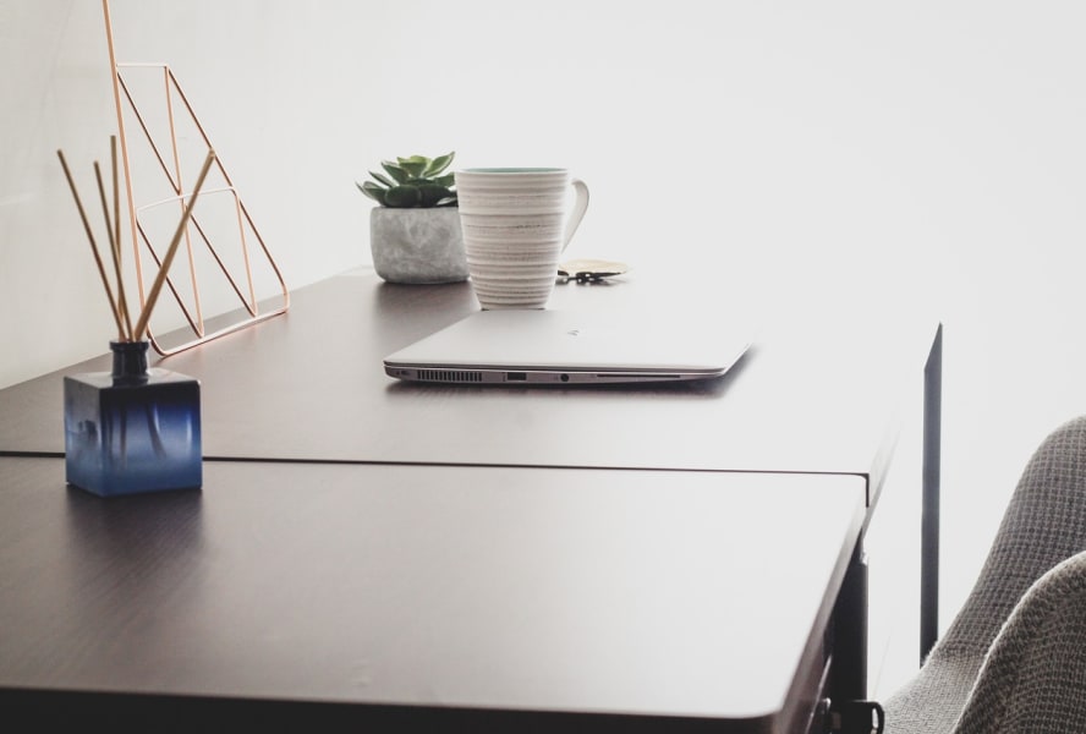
The estimated depth of the black metal rod seen at (930, 498) from the camera is 5.5 feet.
Taking the reed stick seen at (119, 233) as the reference, the gray concrete planter seen at (417, 245) is farther away by 2.1 feet.
The distance from the camera to the spot at (1016, 69) minus the distance to the laptop lid seen at (564, 350) comes out to 3.2 feet.
The reed diffuser lies at roughly 3.4 feet from the camera.
Measured from the camera, the white ceramic mug is 4.9 feet away.
The range from the camera to the spot at (34, 346) is 4.4 feet.
Of the spot at (537, 387) and the spot at (634, 559), the camera is farther from the spot at (537, 387).
The reed diffuser seen at (135, 394) and the spot at (1016, 69) sit about 5.0 feet from each other.
